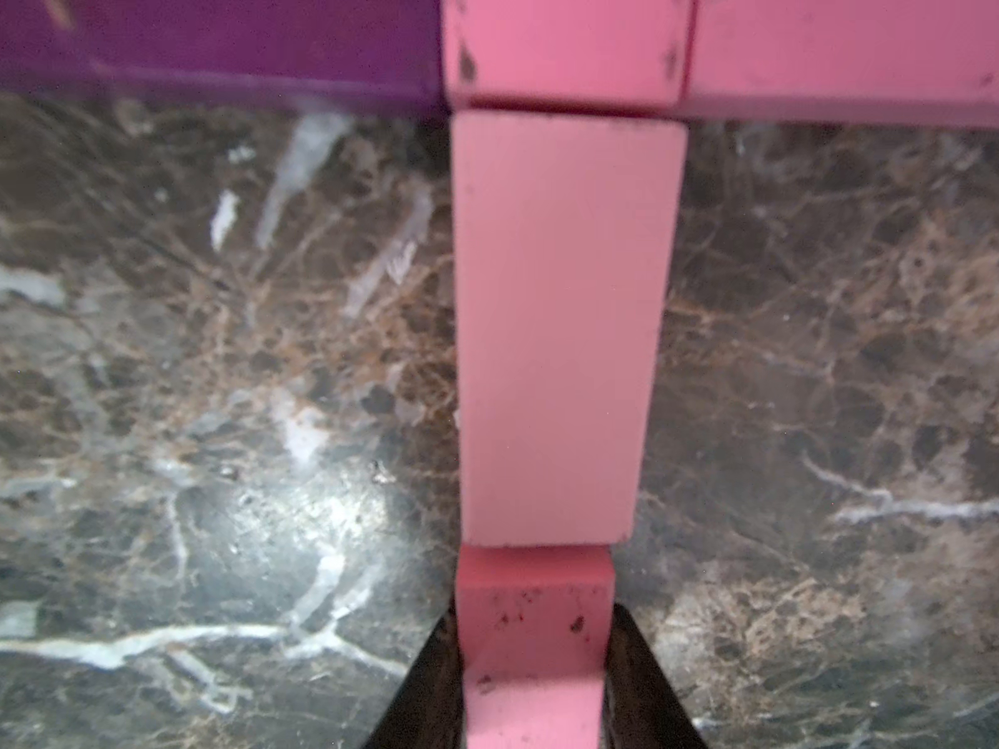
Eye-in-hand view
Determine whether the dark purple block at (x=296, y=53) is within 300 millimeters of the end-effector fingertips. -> yep
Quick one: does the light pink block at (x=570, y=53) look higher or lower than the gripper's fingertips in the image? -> higher
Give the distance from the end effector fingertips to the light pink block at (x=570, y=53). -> 0.098 meters
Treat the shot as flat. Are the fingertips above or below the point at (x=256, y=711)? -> above
